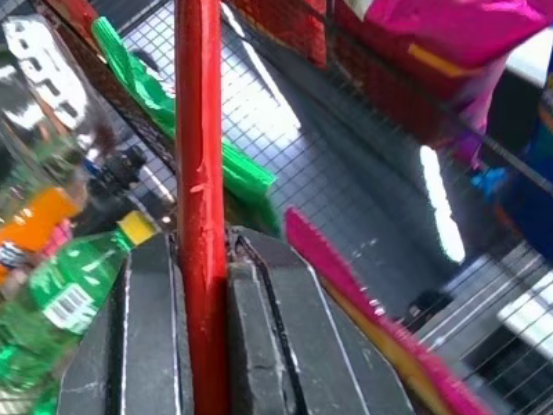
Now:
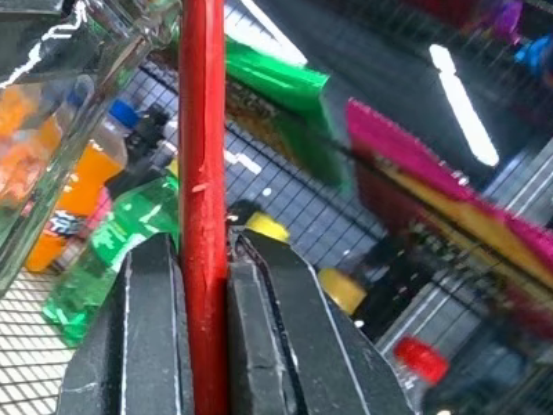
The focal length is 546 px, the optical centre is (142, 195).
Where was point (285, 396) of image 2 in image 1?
on the gripper
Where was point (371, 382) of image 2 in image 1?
on the gripper
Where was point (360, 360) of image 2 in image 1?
on the gripper
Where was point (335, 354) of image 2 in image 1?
on the gripper
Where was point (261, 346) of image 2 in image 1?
on the gripper
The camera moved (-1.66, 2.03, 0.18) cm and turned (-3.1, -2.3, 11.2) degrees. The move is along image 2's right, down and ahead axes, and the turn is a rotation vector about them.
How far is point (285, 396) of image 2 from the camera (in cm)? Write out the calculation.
Match in image 1: it moves with the camera, so can't triangulate
Estimated depth ~ 6.1 cm
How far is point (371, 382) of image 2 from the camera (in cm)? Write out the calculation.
Match in image 1: it moves with the camera, so can't triangulate
Estimated depth ~ 6.2 cm
